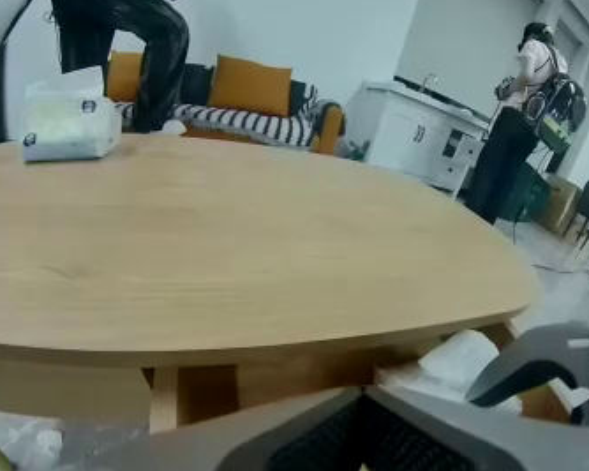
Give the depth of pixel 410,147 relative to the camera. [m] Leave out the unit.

1.780

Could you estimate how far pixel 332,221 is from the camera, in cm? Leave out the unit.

28.7

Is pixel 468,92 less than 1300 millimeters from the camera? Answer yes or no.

No.

